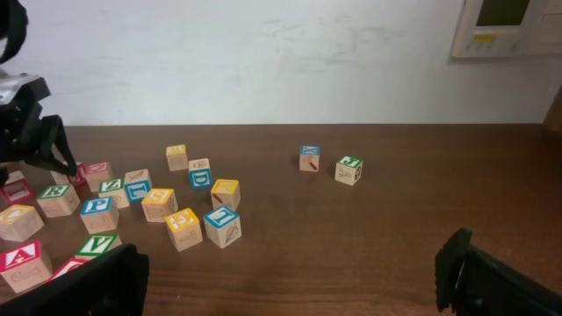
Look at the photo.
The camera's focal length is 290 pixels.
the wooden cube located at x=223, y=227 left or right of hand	Left
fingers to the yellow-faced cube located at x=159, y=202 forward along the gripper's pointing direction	0.222 metres
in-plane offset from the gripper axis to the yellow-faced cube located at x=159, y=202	Left: 0.148 metres and down: 0.125 metres
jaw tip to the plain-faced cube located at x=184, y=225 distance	0.245 metres
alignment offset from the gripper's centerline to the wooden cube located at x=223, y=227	Left: 0.061 metres and down: 0.129 metres
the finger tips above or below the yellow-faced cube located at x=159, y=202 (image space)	Below
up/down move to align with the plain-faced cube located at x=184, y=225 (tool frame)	Down: 0.127 metres
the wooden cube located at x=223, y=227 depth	0.312 metres
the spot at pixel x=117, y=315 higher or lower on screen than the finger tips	Lower
